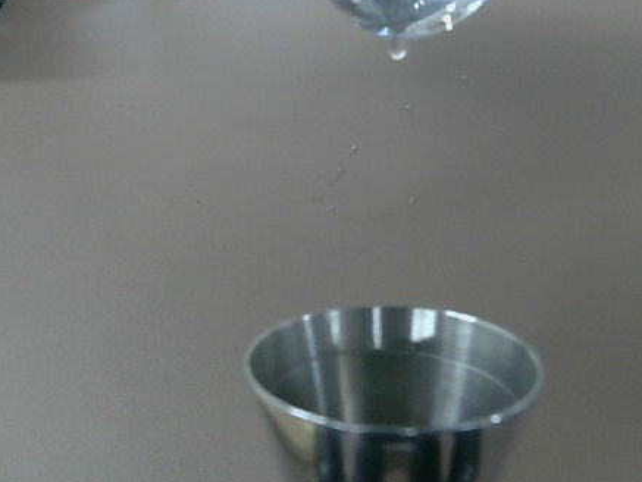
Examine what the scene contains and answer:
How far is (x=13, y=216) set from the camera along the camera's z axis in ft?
1.586

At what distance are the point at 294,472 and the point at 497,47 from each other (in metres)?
0.525

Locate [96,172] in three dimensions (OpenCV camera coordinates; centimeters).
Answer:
(-16.8, -5.1, 51.0)

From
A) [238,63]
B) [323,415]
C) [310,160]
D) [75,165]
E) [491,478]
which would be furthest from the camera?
[238,63]

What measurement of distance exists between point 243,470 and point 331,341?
20.9 centimetres

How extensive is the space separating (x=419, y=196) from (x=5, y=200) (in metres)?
0.301

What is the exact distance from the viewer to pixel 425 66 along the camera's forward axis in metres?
0.557

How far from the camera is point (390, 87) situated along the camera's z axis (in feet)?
1.776

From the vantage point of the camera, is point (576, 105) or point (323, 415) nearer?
point (323, 415)

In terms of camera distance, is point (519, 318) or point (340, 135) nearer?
point (519, 318)

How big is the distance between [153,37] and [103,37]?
58 mm

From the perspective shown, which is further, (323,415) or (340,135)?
(340,135)

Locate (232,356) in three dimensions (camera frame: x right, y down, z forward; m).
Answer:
(-0.046, 0.061, 0.362)

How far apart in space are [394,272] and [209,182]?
0.161 m

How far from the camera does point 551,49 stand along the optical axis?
1.804 ft

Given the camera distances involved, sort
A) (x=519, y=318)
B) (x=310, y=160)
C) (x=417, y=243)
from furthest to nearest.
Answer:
(x=310, y=160) > (x=417, y=243) > (x=519, y=318)

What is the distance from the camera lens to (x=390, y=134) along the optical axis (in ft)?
1.617

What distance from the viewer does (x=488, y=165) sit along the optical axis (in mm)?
451

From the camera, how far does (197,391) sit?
34.9 cm

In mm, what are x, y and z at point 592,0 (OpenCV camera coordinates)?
(243, -215, 602)

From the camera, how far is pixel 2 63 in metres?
0.679

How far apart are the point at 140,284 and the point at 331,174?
14.7 cm

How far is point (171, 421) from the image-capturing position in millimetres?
338
